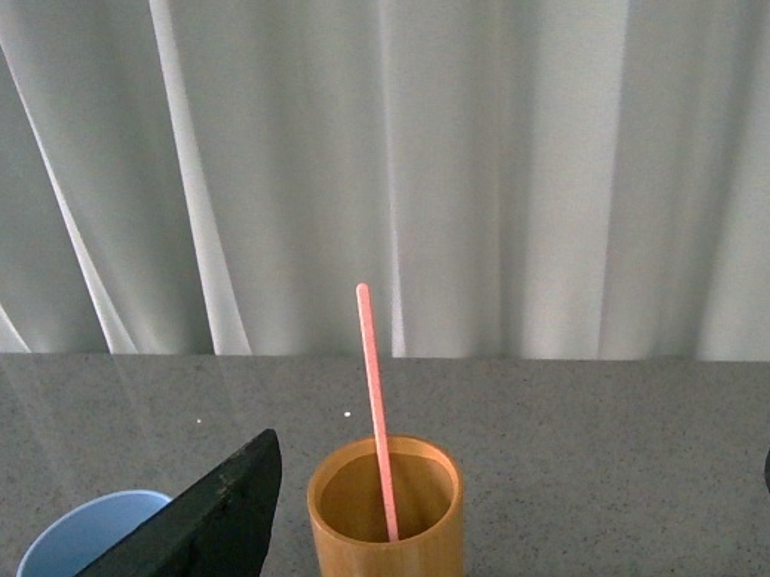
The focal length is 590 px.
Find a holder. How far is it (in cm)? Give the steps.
Pixel: (386, 565)
Edge pixels: (316, 549), (462, 549)
Span in pixels = 462 − 316 = 146 px
True span ≈ 7.4 cm
Distance from the camera = focal length × true span / span in pixels = 590 × 7.4 / 146 = 29.9 cm
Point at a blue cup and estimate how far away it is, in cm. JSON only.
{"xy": [77, 537], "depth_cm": 32.9}
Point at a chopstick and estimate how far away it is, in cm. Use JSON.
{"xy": [377, 404], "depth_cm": 33.2}
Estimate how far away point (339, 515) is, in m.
0.329
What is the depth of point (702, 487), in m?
0.478
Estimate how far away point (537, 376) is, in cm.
61.3
